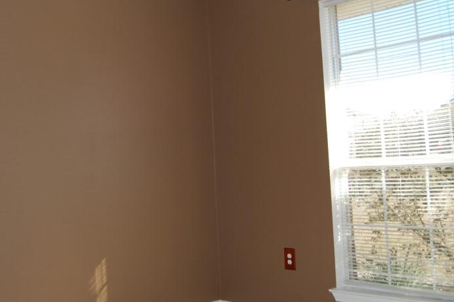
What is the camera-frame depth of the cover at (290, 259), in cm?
358.0
